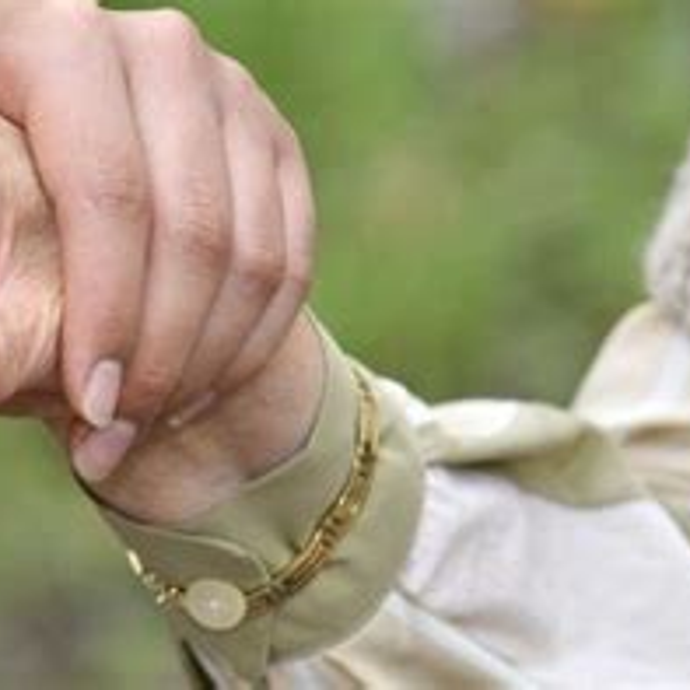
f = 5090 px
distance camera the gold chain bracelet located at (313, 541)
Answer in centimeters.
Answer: 104.4cm
